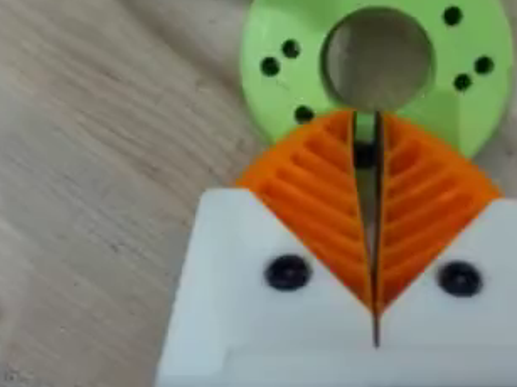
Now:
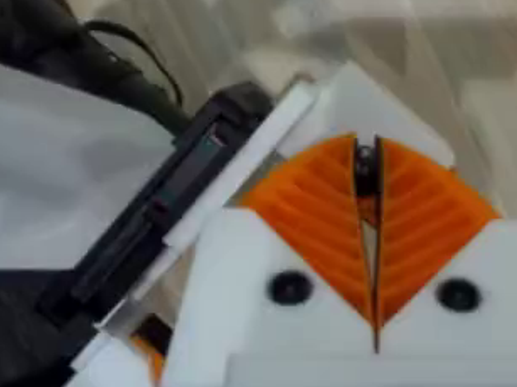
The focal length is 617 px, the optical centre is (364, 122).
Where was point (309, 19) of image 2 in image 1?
out of view
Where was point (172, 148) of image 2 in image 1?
out of view
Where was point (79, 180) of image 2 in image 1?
out of view
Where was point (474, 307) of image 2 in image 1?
on the gripper
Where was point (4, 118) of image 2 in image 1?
out of view
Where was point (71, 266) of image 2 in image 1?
out of view
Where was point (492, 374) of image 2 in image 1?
on the gripper
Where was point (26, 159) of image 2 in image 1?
out of view
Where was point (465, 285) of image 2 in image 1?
on the gripper
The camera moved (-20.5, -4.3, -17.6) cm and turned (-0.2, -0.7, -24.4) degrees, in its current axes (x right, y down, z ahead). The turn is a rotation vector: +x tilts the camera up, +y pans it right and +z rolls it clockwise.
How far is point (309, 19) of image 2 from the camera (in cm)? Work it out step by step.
Match in image 1: out of view, so can't triangulate
Estimated depth ≈ 38.7 cm
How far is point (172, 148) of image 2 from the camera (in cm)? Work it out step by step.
Match in image 1: out of view, so can't triangulate
Estimated depth ≈ 20.5 cm
